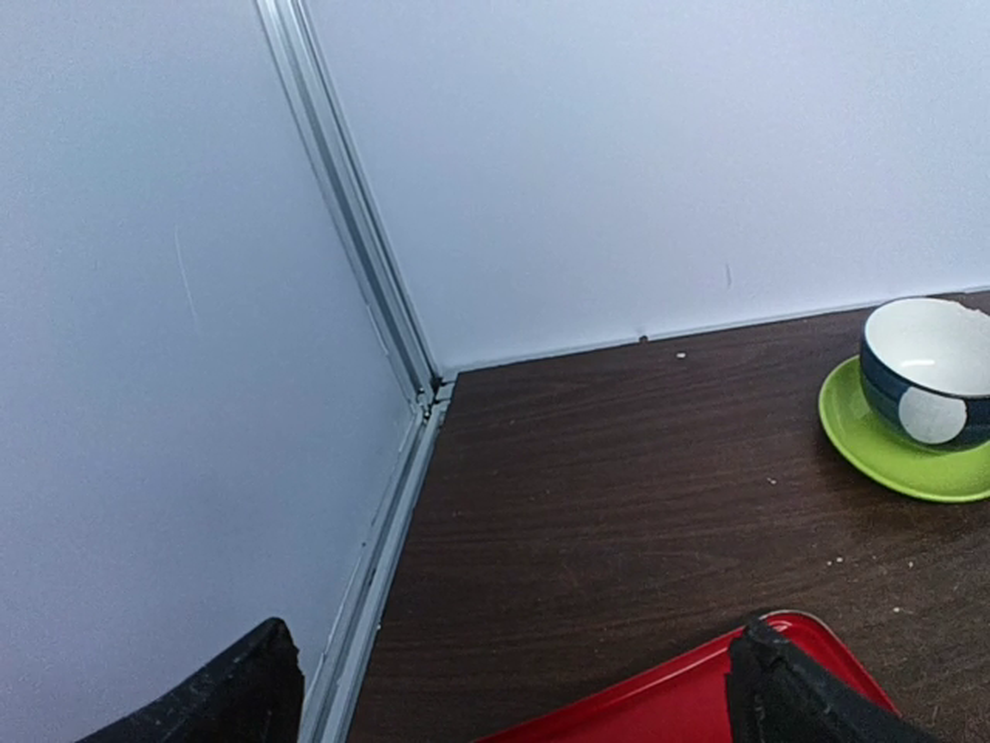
From the camera's view, to reach the green saucer near (x=933, y=475), which way must the dark red plate near (x=672, y=703) travel horizontally? Answer: Right
Please state whether the dark red plate near (x=672, y=703) is down or up from the green saucer near (x=933, y=475) in the image frame. Answer: Down
If the gripper were moved 9cm forward, would its fingertips pass beyond the dark red plate near (x=672, y=703)? Answer: Yes
